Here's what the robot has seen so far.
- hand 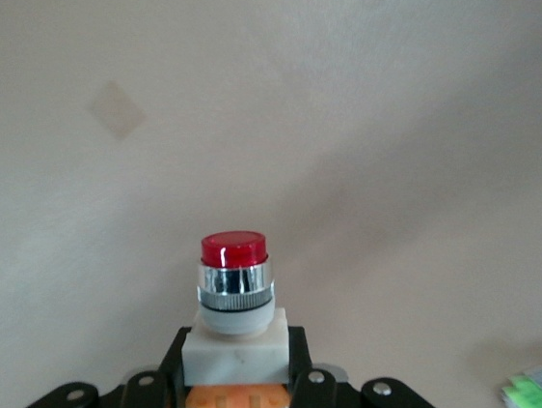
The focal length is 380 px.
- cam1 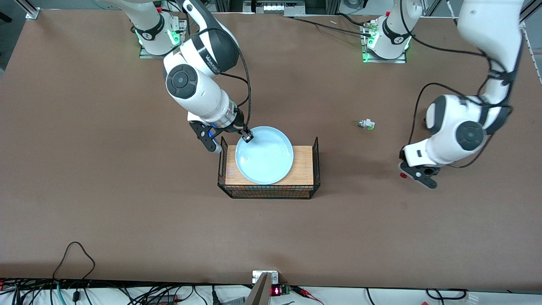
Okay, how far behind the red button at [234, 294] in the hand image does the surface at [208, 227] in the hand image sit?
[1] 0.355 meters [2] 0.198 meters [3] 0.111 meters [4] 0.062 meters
3

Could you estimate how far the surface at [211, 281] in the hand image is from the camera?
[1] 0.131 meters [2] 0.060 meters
1

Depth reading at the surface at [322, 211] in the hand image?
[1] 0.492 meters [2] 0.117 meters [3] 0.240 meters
3

